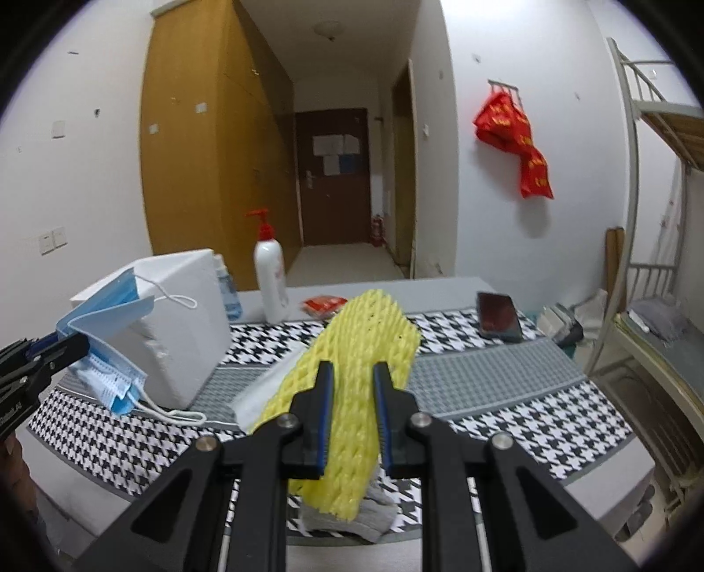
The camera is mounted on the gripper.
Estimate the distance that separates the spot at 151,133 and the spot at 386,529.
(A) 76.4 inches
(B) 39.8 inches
A
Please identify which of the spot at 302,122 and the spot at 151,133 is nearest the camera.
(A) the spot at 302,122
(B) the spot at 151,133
B
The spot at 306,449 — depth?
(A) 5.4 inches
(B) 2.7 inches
B
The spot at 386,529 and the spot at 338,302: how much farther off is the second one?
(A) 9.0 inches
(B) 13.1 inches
B
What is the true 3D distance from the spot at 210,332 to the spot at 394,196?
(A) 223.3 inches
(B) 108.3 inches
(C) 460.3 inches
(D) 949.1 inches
B
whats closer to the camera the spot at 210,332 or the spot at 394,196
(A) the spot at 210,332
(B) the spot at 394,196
A
